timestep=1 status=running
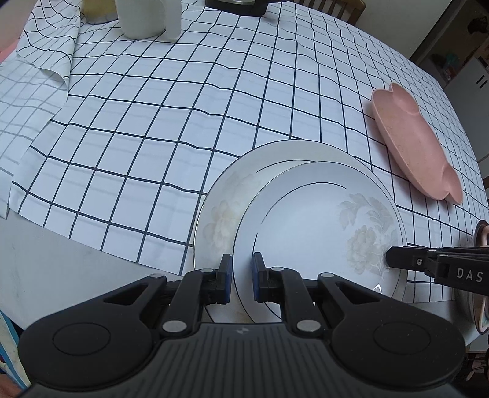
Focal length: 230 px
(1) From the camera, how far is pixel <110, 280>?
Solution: Its depth is about 6.6 inches.
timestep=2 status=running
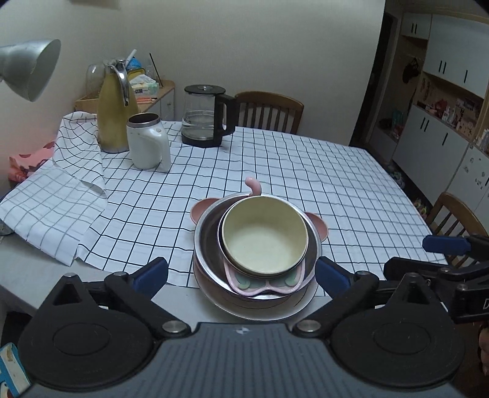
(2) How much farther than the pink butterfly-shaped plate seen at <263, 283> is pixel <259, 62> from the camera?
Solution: 37.7 inches farther.
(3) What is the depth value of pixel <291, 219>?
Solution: I'd estimate 12.5 inches.
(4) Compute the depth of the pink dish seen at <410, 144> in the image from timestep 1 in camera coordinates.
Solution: Its depth is about 11.7 inches.
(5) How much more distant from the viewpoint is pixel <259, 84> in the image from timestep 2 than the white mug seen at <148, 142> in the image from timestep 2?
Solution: Depth difference is 32.0 inches.
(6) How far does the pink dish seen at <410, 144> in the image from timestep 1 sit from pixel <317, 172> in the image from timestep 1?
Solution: They're about 10.2 inches apart.
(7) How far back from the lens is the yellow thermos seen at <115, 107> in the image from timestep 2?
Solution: Looks like 21.1 inches.
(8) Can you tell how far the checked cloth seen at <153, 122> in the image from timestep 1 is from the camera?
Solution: Maybe 8.9 inches.
